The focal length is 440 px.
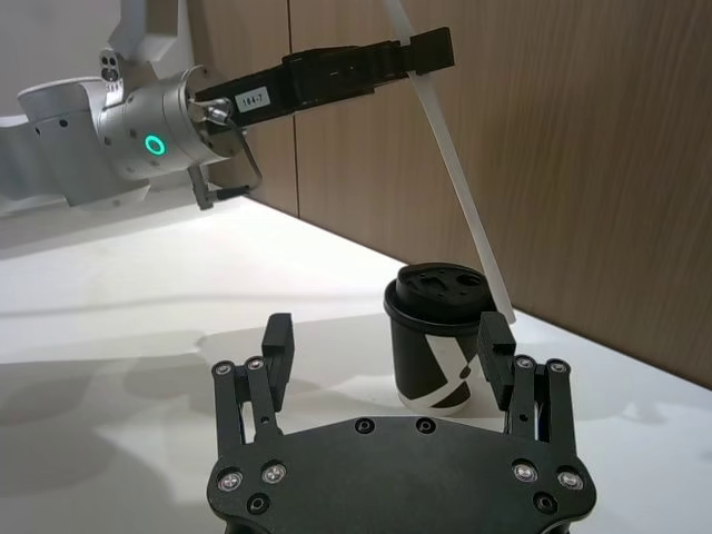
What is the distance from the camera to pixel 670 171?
360 mm

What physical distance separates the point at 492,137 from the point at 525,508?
0.432 metres

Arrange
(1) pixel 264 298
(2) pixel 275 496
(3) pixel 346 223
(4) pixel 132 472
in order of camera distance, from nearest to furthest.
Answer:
(2) pixel 275 496
(4) pixel 132 472
(1) pixel 264 298
(3) pixel 346 223

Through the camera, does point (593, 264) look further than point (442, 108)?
No

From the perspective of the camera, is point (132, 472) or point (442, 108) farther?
point (442, 108)

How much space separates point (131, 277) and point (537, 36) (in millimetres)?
561

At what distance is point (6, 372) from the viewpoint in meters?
0.411

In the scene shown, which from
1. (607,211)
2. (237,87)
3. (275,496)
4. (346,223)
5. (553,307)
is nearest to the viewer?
(275,496)

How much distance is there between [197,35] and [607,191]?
85.6 cm

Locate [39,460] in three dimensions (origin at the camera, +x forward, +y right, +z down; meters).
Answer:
(0.321, -0.237, 0.144)

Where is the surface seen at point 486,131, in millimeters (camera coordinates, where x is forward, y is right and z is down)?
(474, 140, -146)

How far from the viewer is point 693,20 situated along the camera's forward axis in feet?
1.073

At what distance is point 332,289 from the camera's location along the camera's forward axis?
21.79 inches

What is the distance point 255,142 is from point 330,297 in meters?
0.449

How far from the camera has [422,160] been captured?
0.549 meters

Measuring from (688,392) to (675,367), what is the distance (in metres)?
0.024

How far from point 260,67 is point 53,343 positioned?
544mm

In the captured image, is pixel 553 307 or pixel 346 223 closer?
pixel 553 307

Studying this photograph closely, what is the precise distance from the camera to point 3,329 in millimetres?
478

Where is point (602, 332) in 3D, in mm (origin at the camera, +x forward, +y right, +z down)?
(437, 246, 66)

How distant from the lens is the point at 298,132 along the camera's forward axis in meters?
0.730

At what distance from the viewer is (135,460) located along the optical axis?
321mm

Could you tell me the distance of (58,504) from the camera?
28.9 cm
